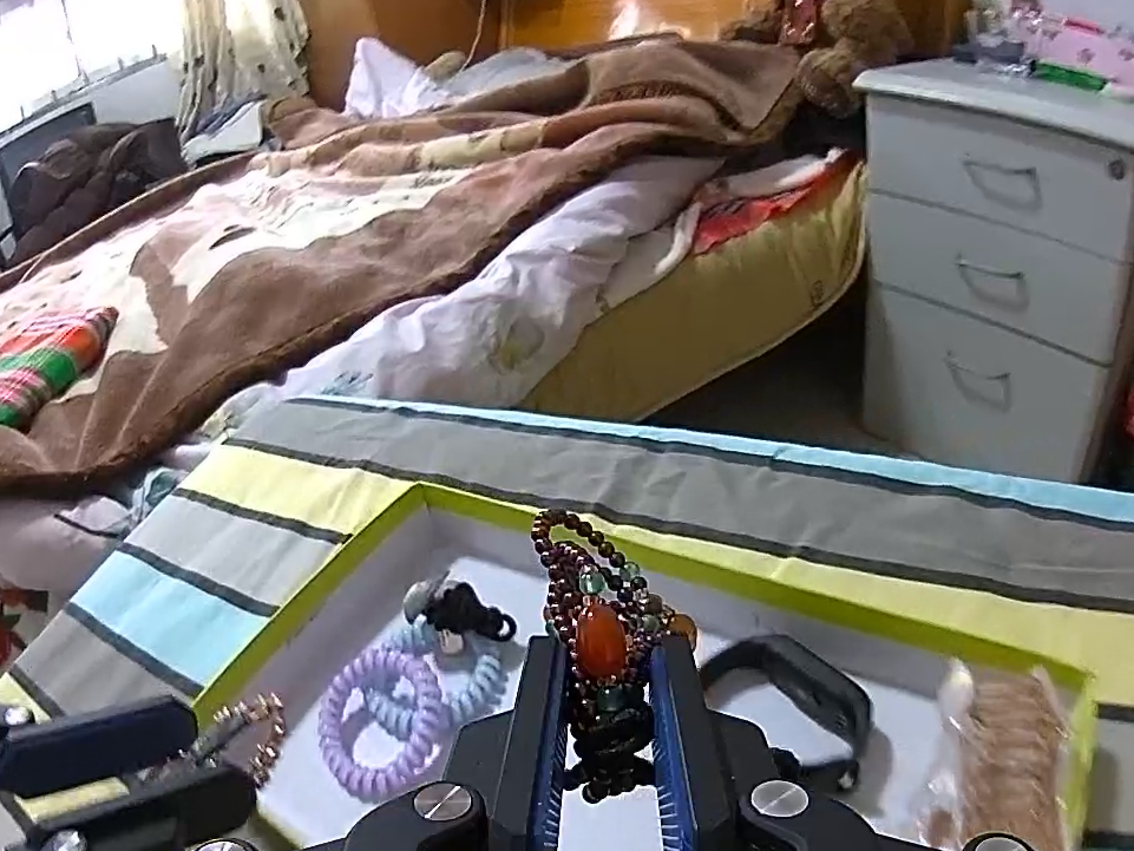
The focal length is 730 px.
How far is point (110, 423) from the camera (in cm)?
58.6
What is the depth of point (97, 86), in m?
1.864
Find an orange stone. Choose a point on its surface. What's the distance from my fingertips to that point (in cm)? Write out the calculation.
Where the fingertips would meet: pixel (607, 680), depth ≈ 12.9 cm
Orange stone: pixel (602, 632), depth ≈ 12.2 cm
Ahead = object depth - fingertip depth = 12.2 - 12.9 = -0.7 cm
Right of the fingertips ≈ -0.1 cm
Down from the fingertips ≈ -1.1 cm
Straight-line distance = √(ahead² + right² + down²) = √((-0.7)² + (-0.1)² + (-1.1)²) = 1.3 cm
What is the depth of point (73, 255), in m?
1.395
